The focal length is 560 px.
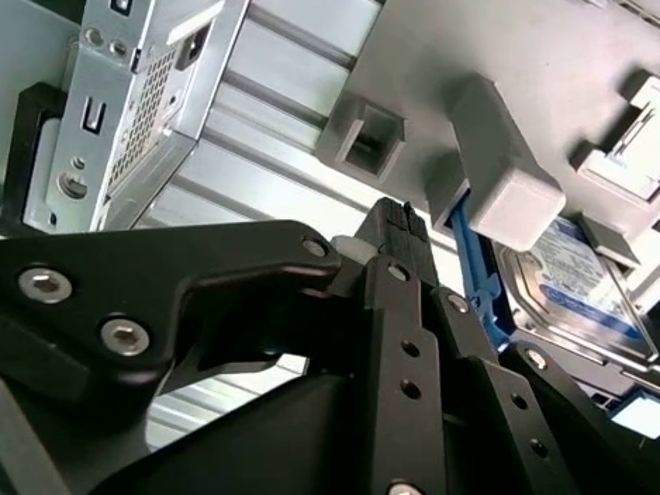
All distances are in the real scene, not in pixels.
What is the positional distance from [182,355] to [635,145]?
0.312m

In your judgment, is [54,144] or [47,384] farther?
[54,144]

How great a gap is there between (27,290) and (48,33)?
13.3cm

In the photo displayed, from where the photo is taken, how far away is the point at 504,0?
0.982 ft

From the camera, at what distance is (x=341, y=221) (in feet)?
1.256

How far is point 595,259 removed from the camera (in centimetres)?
31.7

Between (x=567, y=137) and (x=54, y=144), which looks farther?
(x=567, y=137)

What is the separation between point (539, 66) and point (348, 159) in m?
0.121

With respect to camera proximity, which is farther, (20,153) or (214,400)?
(214,400)

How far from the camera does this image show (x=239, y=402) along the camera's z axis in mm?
483

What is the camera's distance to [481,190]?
0.214 m

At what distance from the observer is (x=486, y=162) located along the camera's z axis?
0.755 feet

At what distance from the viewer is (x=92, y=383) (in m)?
0.068

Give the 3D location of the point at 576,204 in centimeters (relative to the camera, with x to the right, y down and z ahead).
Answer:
(15.8, -2.8, 35.2)

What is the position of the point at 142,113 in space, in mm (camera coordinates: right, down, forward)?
(-84, -60, 256)

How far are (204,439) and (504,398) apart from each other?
0.050m

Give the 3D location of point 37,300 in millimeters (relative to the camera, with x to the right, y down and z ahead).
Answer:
(-37, 7, 72)

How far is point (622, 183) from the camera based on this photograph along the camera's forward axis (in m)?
0.333

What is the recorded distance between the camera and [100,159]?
179 mm

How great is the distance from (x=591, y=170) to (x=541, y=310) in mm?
133

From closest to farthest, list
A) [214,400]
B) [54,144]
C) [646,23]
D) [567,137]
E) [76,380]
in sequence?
1. [76,380]
2. [54,144]
3. [646,23]
4. [567,137]
5. [214,400]

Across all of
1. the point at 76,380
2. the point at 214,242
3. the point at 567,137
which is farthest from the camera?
the point at 567,137

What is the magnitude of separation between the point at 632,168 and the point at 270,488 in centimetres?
33.0
